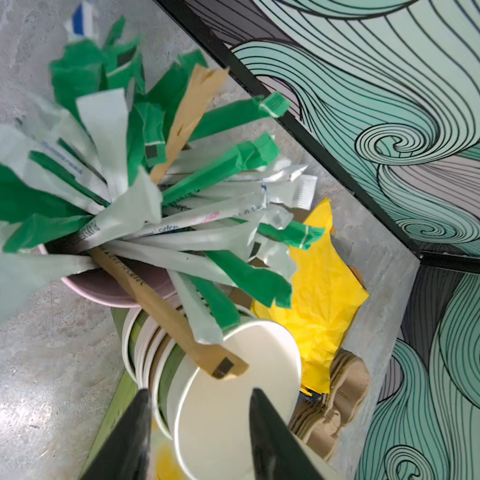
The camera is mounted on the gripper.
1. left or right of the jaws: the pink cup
For the pink cup, it's left.
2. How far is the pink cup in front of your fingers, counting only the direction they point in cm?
About 6.6 centimeters, forward only.
